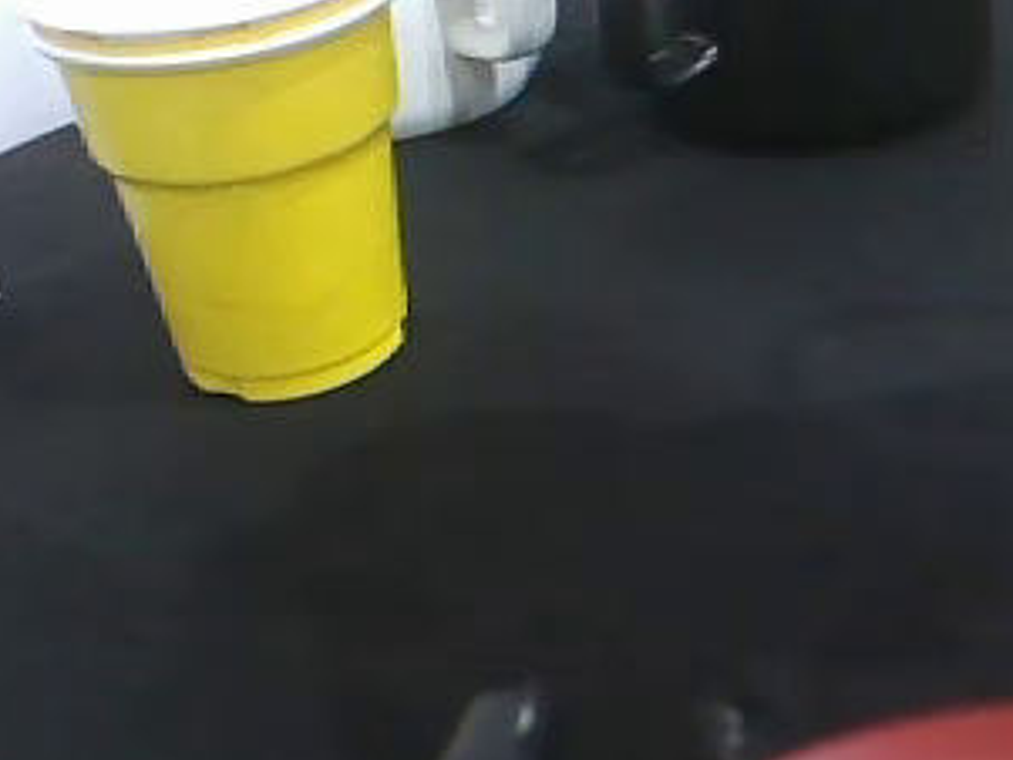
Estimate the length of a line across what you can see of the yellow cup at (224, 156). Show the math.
Physical span ≈ 5.8 cm
Edges: (122, 203), (398, 78)
Span in the image = √((398 - 122)² + (203 - 78)²) = 303 px
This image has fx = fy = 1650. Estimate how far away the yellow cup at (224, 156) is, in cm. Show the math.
Depth = focal length × physical span / span in the image = 1650 × 5.8 / 303 = 31.6 cm
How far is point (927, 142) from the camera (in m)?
0.402
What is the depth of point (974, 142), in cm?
39.9
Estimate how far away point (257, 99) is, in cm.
29.7
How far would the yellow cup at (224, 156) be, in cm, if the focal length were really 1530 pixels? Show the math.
Depth = focal length × physical span / span in the image = 1530 × 5.8 / 303 = 29.3 cm
